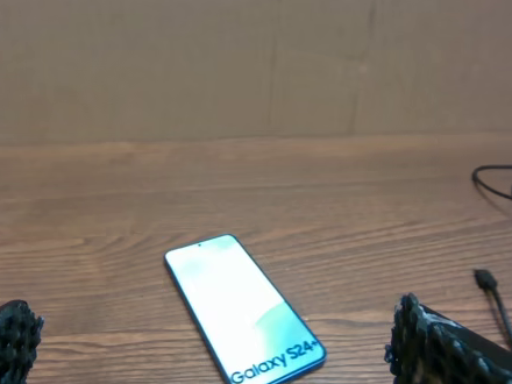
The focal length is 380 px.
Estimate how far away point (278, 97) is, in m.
0.608
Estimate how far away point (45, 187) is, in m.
0.486
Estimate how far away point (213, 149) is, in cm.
58.9
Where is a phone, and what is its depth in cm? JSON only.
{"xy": [265, 347], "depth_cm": 27.5}
